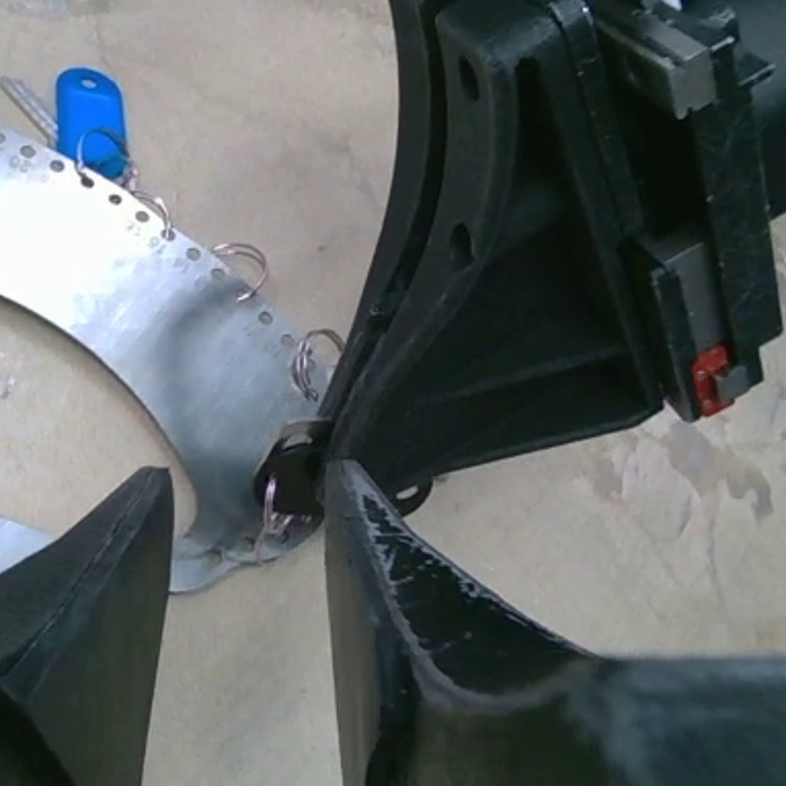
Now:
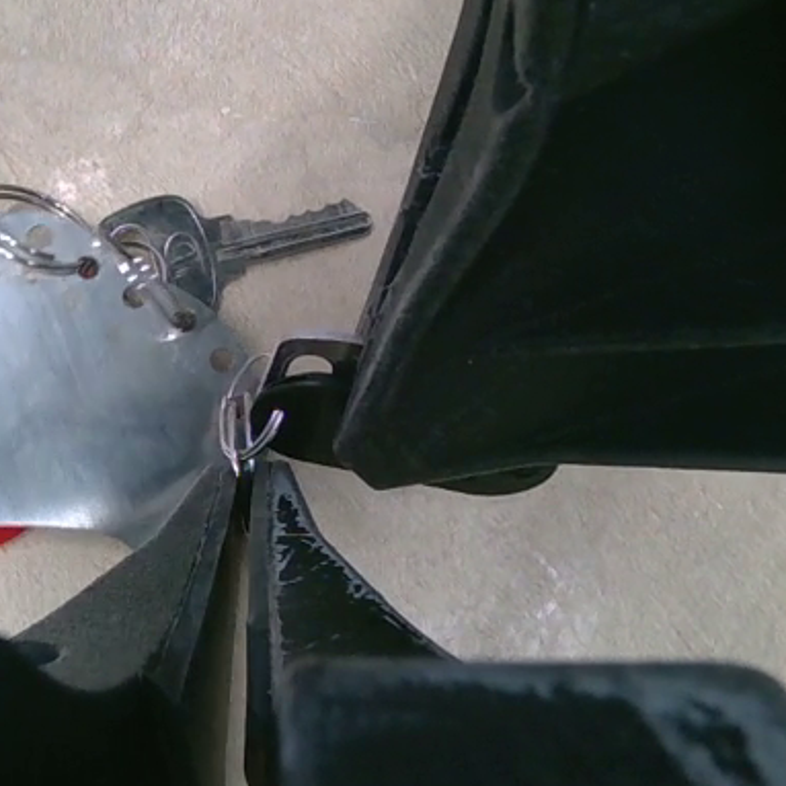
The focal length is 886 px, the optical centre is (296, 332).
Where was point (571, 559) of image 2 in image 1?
hidden
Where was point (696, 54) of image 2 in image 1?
moved
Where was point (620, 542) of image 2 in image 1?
hidden
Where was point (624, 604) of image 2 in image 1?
hidden
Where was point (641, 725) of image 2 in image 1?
on the gripper
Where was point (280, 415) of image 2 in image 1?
moved
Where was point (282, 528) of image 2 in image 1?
on the gripper
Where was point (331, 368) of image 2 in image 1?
on the gripper
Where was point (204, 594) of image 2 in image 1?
on the gripper
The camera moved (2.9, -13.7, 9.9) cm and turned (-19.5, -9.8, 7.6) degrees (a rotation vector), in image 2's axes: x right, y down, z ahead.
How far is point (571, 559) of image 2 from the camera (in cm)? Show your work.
Match in image 1: hidden, so can't triangulate
Depth: about 16.6 cm
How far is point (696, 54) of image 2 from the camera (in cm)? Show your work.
Match in image 1: it moved, so can't triangulate
Depth: about 7.1 cm
